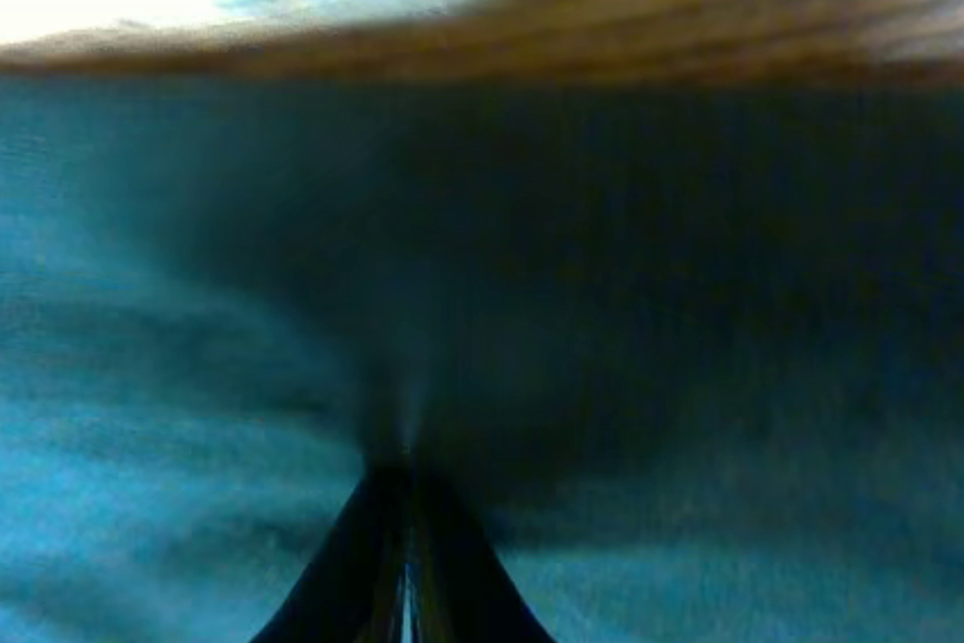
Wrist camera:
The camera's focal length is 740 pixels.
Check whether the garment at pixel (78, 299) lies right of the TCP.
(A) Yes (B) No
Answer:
B
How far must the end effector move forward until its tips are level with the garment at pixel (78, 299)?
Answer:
0.009 metres
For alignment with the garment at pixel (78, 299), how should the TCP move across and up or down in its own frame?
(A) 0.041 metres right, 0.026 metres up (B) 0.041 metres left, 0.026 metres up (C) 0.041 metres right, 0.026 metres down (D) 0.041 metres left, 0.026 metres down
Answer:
B
